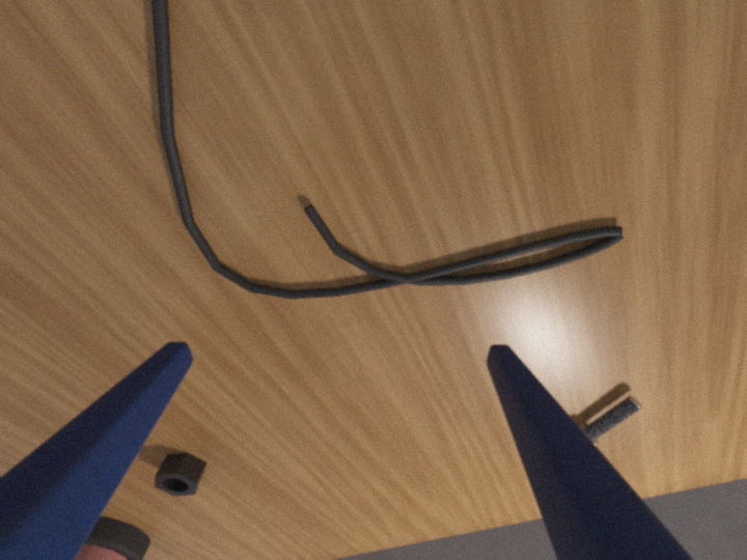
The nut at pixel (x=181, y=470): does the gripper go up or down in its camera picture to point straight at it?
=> Down.
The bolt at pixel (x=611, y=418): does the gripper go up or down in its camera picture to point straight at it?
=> Down.
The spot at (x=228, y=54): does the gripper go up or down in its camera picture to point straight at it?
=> Up.
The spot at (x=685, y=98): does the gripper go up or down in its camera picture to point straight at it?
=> Up.
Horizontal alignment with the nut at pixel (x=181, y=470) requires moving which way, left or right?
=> Left.
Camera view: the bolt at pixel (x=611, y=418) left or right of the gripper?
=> Right.
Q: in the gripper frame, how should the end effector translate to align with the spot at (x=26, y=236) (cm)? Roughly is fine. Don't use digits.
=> Left: seventeen centimetres, then up: zero centimetres.
